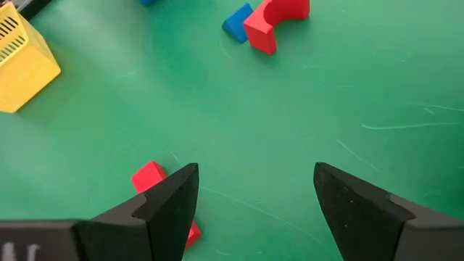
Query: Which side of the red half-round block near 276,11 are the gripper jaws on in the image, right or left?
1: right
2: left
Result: 2
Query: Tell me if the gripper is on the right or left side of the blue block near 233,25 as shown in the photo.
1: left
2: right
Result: 2
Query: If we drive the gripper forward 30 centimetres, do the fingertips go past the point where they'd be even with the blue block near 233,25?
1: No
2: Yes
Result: 2
